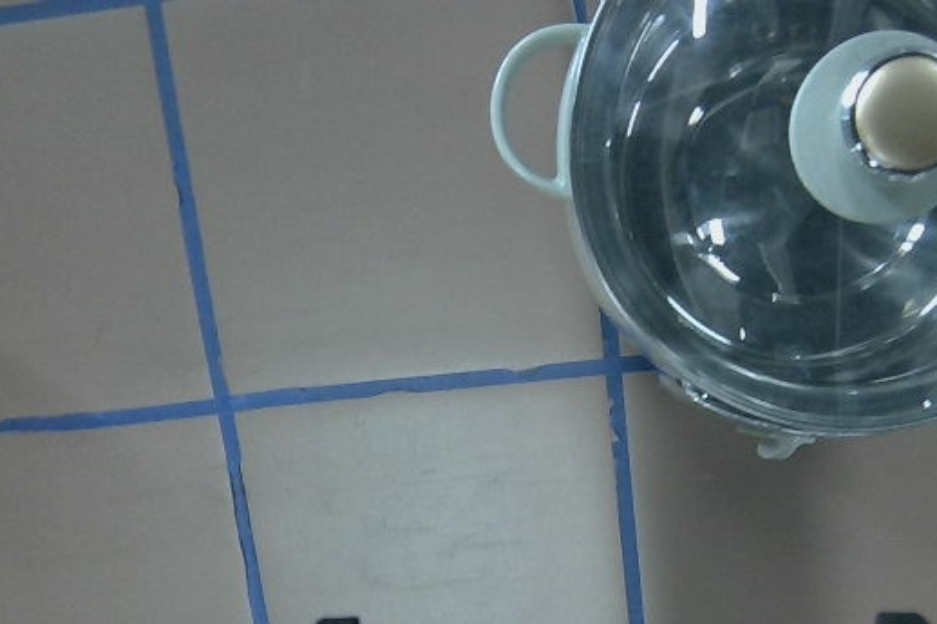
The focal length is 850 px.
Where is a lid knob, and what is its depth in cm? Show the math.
Position in the image: (912, 109)
Opposite edges: (886, 62), (936, 163)
Size in the image = sqrt((936 - 886)^2 + (163 - 62)^2) = 113 px
Actual size ≈ 3.8 cm
Distance from the camera = focal length * actual size / size in the image = 850 * 3.8 / 113 = 28.6 cm
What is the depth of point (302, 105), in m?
0.483
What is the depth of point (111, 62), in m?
0.483
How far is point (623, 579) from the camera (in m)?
0.523
